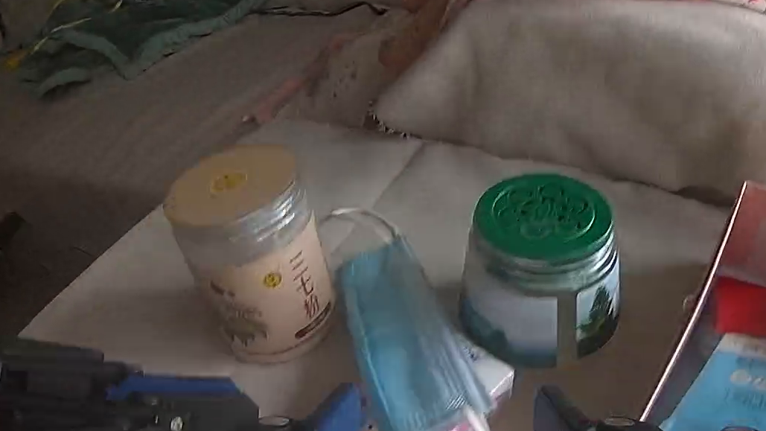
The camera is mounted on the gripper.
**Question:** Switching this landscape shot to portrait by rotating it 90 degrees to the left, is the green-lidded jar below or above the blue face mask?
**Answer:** Above

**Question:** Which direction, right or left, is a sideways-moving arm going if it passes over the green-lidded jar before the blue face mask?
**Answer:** Left

